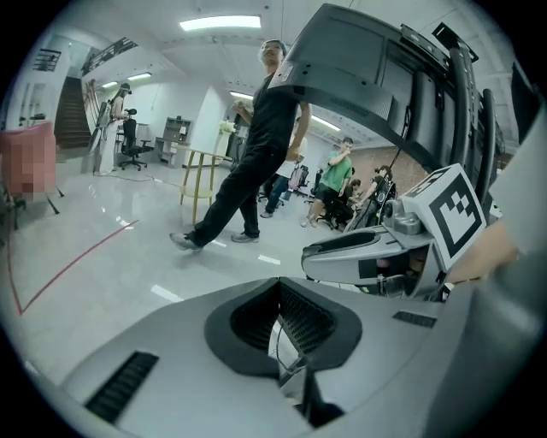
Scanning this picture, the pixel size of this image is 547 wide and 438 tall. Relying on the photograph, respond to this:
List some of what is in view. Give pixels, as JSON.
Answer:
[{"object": "screen", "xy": [367, 68]}, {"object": "cable", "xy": [278, 347]}]

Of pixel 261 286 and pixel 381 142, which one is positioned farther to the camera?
pixel 381 142

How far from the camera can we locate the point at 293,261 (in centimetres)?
129.6

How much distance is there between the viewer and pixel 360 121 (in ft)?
0.91

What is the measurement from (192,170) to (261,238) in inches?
127.32

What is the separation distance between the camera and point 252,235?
1306 mm

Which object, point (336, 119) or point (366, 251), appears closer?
point (366, 251)

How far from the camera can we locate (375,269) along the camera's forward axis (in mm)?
85

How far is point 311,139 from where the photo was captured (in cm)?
412.9

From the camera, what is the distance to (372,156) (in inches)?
129.04

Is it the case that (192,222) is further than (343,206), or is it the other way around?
(343,206)

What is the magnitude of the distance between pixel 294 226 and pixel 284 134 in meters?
1.59

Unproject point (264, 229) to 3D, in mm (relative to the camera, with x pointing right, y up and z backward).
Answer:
(-136, -181, -1689)

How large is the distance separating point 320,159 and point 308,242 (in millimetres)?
3751

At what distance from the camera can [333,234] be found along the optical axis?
2498 millimetres

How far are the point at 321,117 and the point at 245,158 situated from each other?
13.529 ft

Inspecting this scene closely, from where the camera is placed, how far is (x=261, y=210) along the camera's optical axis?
2.27 meters

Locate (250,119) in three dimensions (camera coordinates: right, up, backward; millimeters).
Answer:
(-181, 729, -836)
